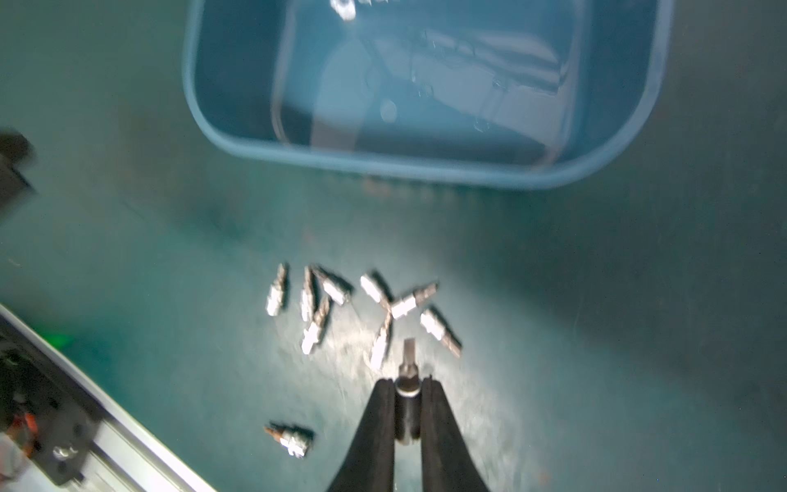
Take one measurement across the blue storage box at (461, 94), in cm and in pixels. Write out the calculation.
Actual size: about 24.7 cm
Edges: (185, 94), (657, 94)
Size in the image = 657 - 185 = 472 px
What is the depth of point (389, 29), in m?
0.217
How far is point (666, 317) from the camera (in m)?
0.172
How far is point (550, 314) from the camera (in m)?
0.184
